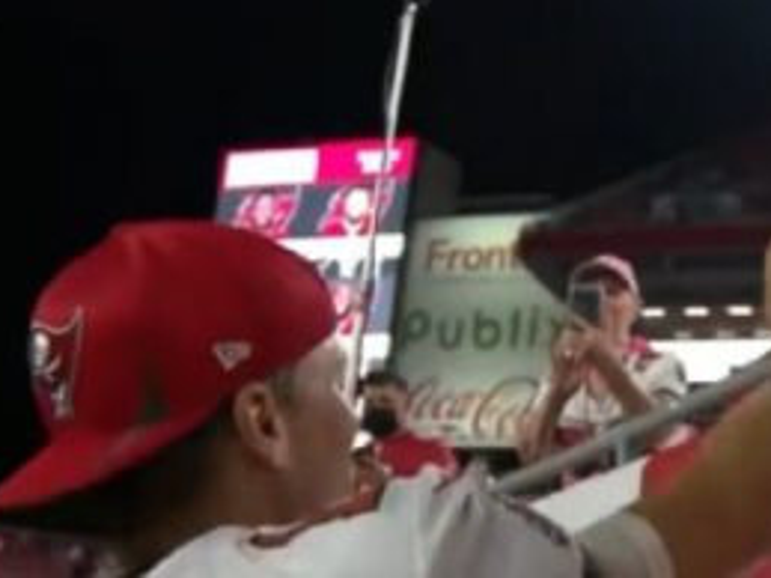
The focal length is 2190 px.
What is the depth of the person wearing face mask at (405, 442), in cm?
589.6
